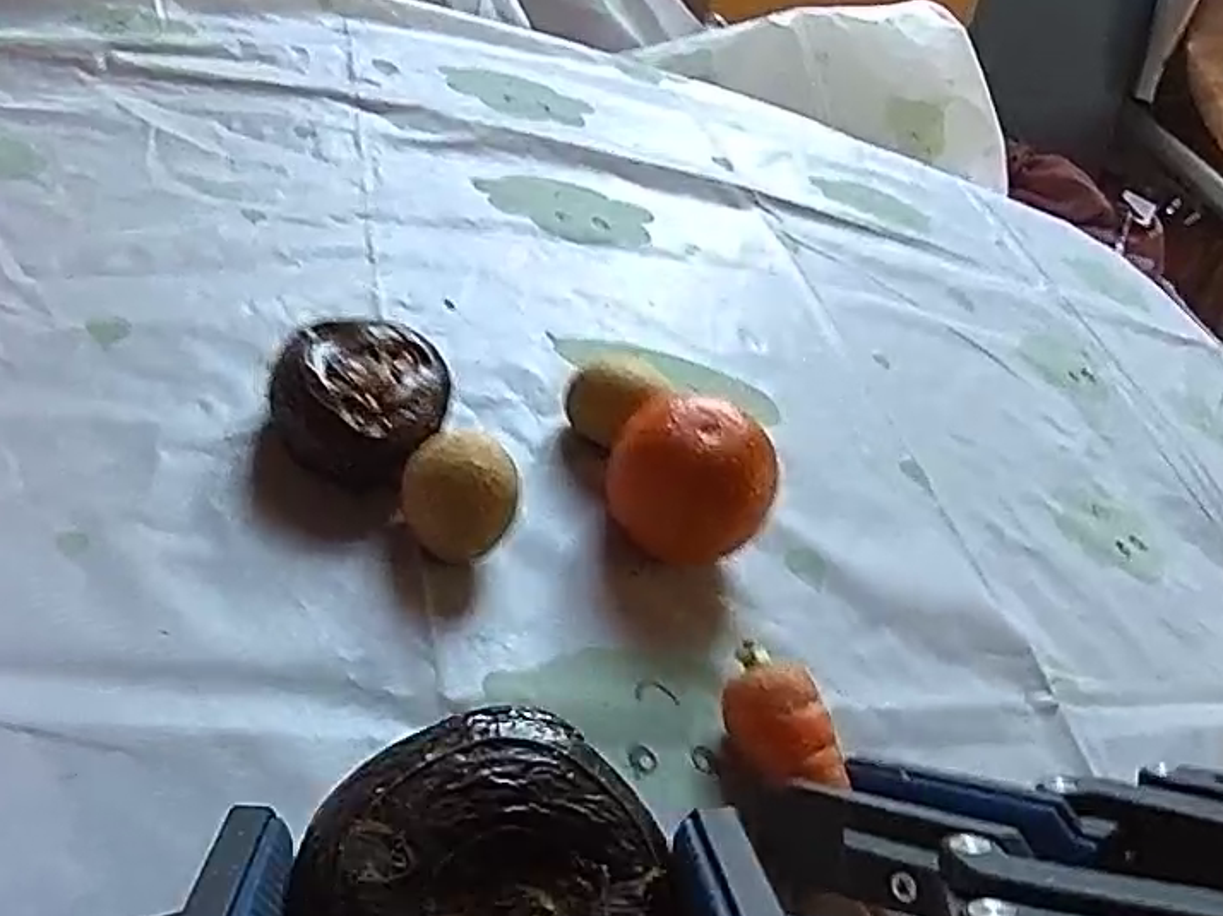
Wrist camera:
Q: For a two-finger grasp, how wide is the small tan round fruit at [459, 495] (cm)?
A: 2.4 centimeters
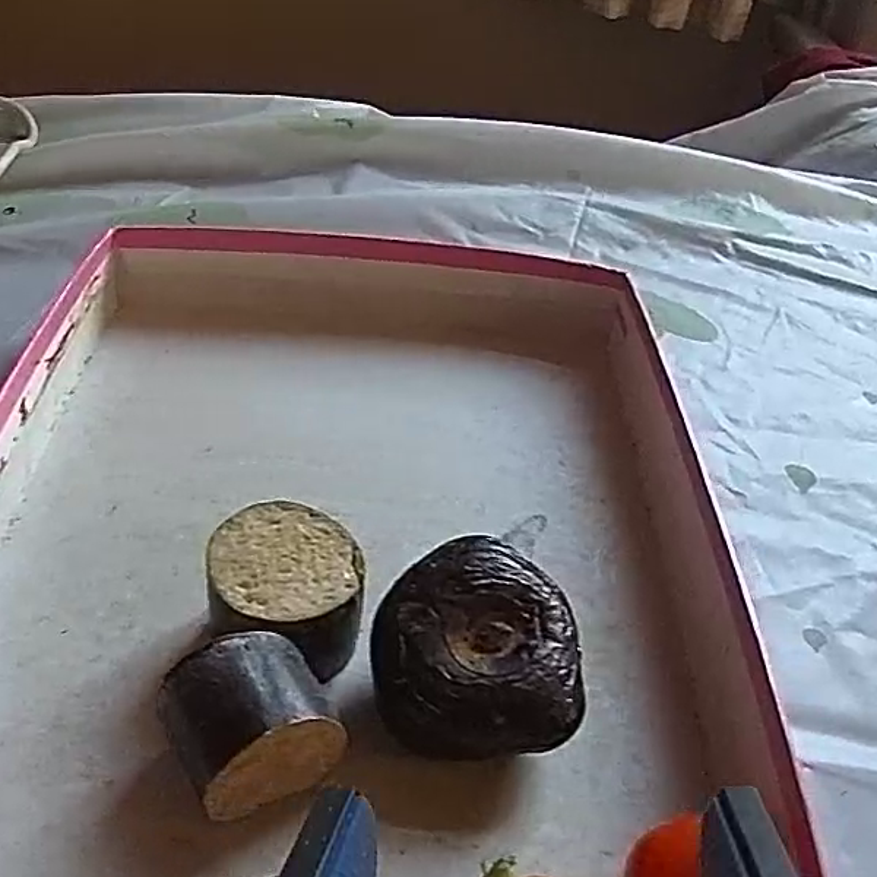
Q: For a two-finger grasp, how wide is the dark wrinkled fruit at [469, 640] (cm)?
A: 4.4 centimeters
